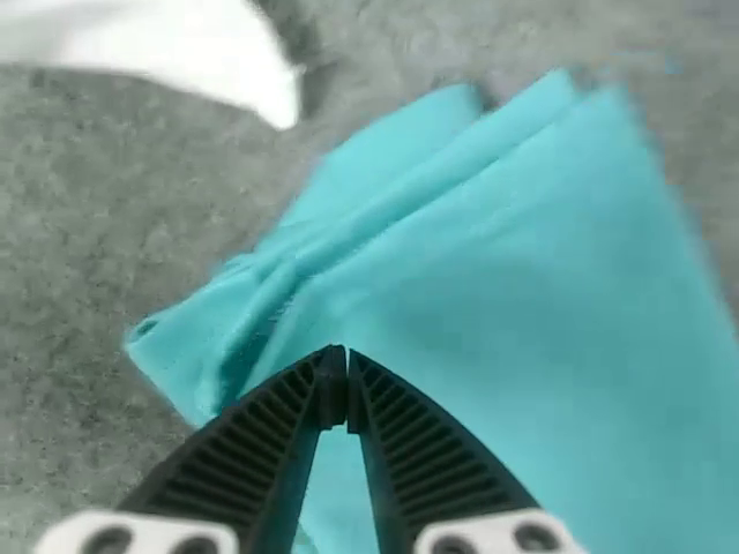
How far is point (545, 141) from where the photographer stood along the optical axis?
153 mm

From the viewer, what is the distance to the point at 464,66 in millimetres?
153

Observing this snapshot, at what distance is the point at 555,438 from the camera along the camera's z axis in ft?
0.539

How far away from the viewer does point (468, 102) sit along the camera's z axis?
0.496 ft

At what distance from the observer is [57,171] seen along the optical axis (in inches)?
6.27

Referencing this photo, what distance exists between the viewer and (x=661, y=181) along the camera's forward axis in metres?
0.159

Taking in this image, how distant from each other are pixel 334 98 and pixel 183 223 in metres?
0.060

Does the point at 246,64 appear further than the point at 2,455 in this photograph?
No

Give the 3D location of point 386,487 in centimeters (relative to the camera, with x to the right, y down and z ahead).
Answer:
(0.1, 3.5, 8.7)

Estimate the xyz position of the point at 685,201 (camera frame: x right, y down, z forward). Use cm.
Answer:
(9.3, -2.3, 16.0)

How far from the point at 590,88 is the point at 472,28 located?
0.039 meters

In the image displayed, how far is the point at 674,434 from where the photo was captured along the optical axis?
0.566ft

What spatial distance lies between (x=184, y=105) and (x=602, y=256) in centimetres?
13.5

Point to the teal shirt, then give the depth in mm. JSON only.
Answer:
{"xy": [519, 289], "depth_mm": 162}

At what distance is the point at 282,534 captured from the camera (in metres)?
0.088

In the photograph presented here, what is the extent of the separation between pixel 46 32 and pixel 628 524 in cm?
22.8
